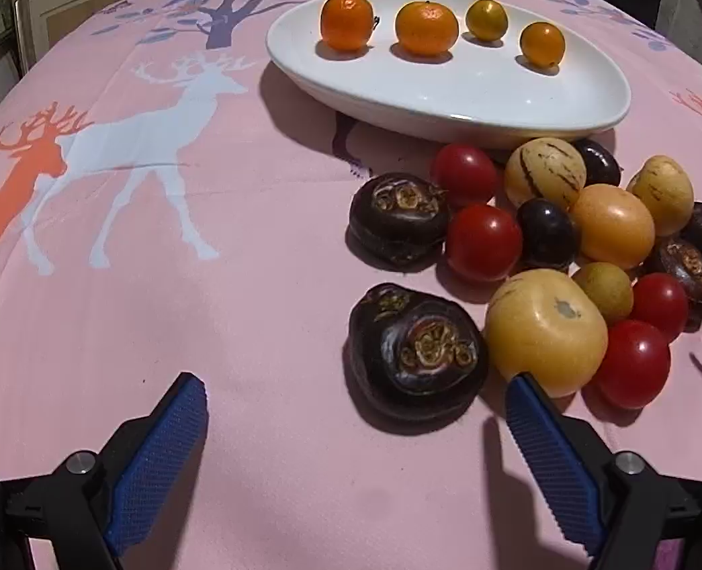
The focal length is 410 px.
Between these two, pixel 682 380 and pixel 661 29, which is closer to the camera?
pixel 682 380

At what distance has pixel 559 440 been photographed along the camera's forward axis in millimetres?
80

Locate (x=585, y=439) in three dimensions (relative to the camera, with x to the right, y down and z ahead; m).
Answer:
(0.052, 0.035, 0.078)

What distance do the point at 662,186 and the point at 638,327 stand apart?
8.6 cm

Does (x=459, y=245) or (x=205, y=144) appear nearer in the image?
(x=459, y=245)

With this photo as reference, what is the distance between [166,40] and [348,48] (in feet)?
0.659

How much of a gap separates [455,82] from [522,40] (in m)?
0.083

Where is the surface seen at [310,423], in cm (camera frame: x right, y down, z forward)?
(-1.3, 4.4, 12.6)

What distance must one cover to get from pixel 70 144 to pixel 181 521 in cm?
24.2

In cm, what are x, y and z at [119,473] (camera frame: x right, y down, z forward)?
(-4.7, 3.9, 6.9)

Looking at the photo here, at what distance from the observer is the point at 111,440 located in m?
0.079

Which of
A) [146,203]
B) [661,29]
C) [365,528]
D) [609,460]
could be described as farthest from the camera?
[661,29]

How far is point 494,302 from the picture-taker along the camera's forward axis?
0.412 ft

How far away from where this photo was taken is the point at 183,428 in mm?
100

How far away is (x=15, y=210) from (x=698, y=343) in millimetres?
367

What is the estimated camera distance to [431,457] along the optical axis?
0.393 feet

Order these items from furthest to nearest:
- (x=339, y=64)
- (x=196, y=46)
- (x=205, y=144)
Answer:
(x=196, y=46)
(x=339, y=64)
(x=205, y=144)

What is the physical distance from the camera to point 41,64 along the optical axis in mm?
328

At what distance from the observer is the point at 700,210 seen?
0.531 feet

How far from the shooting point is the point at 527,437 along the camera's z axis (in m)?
0.097

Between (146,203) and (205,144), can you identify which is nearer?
(146,203)

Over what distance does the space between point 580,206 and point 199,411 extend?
0.169 meters

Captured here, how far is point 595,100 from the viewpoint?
0.230 meters
